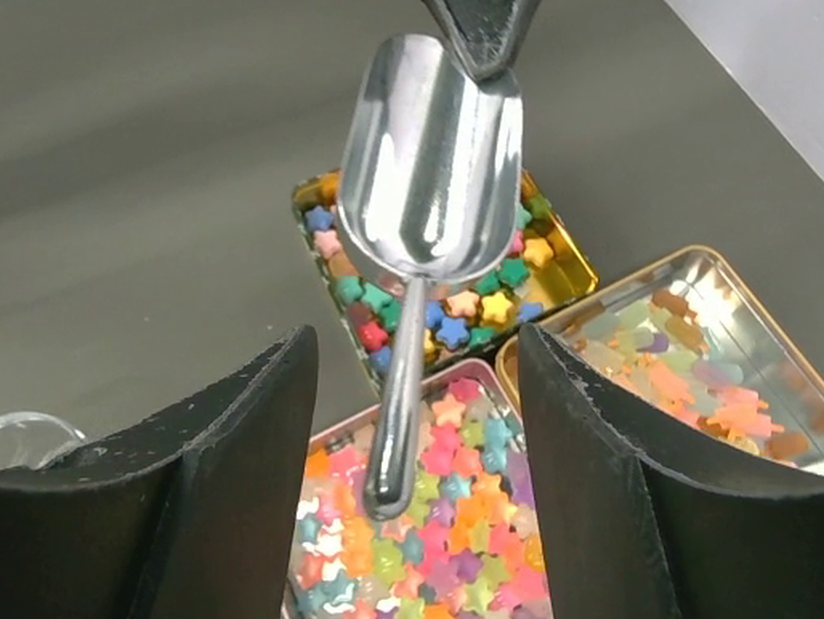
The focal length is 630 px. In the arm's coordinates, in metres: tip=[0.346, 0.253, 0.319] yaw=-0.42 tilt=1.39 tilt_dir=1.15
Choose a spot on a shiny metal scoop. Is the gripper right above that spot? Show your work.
Shiny metal scoop: pixel (430, 170)
Going straight down, the gripper lands at: (414, 360)
Offset right in the image ≈ 0.005 m
Offset up in the image ≈ 0.073 m
Image right, in the arm's axes = (cos(yaw), sin(yaw)) = (cos(-0.42), sin(-0.42)) = (0.913, -0.408)
Image up, in the arm's axes = (-sin(yaw), cos(yaw)) = (0.408, 0.913)
Move = offset right × image right + offset up × image up = 0.005 × (0.913, -0.408) + 0.073 × (0.408, 0.913) = (0.034, 0.065) m
New position = tip + move = (0.346, 0.253) + (0.034, 0.065) = (0.380, 0.318) m
Length of the move = √(0.034² + 0.065²) = 0.073 m
Lined up (within 0.02 m)? 0.073 ≥ 0.02, so no
